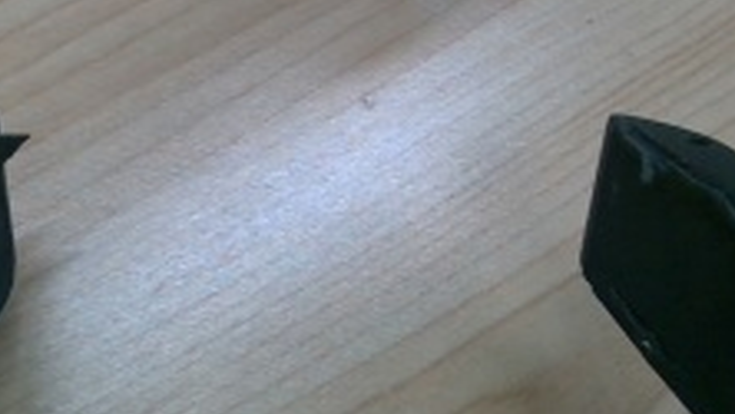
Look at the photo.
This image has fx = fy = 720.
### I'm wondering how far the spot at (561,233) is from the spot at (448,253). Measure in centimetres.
2.1 cm

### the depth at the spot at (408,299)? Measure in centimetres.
11.7 cm

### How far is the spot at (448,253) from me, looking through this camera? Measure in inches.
4.8 in

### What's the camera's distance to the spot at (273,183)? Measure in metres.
0.120 m

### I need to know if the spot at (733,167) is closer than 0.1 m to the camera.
yep

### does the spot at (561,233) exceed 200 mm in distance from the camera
nope

